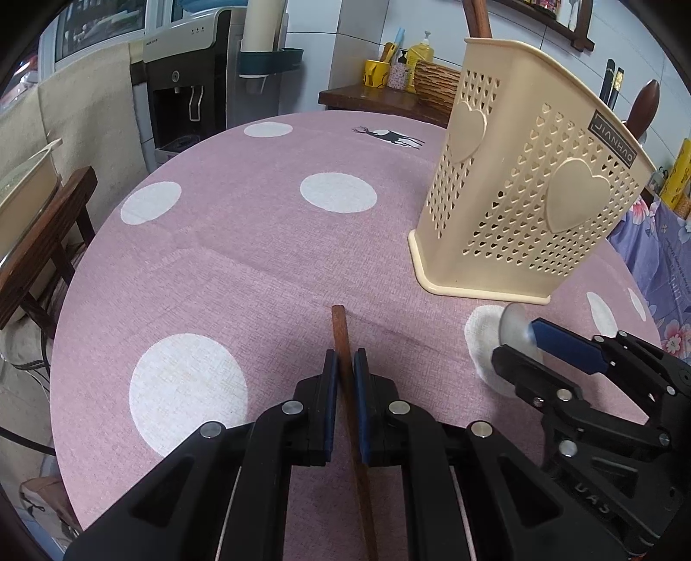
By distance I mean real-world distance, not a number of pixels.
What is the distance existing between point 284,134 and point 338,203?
0.596ft

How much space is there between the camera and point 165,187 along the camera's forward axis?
8.16 inches

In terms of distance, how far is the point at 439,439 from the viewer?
63 mm

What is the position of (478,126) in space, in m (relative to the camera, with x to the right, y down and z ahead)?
(0.062, -0.077, 0.096)

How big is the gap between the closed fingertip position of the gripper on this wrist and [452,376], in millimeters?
61

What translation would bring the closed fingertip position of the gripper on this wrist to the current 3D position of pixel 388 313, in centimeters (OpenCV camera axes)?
(2.5, -2.1, 2.4)

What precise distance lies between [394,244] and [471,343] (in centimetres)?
9.0

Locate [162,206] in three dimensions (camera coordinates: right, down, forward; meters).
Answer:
(-0.167, -0.076, 0.189)

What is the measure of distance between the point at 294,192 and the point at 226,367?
0.159 metres

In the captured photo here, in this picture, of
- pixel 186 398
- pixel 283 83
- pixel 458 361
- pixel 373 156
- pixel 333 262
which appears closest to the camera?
pixel 186 398

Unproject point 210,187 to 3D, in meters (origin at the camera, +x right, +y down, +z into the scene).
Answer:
(-0.128, -0.096, 0.211)

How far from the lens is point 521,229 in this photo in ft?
0.408

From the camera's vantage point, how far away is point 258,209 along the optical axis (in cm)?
19.8

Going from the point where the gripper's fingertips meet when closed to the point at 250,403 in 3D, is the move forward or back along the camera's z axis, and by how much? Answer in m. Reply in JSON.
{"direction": "back", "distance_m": 0.019}

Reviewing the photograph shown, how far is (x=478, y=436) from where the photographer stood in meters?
0.061

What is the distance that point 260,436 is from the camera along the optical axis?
6.4cm

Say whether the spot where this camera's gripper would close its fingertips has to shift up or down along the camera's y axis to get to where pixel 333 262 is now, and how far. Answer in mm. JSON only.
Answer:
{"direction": "up", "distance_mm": 53}

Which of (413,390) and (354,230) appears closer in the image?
(413,390)

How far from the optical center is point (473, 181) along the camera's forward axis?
0.110m

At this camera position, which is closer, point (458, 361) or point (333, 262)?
point (458, 361)

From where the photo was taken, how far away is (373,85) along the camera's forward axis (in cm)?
71.2

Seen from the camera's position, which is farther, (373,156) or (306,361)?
(373,156)

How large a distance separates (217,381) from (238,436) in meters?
0.053

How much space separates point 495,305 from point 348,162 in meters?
0.211

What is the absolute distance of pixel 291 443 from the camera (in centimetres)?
6.8

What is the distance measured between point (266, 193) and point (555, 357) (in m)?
0.270

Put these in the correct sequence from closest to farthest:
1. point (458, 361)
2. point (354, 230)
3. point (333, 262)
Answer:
point (458, 361) → point (333, 262) → point (354, 230)
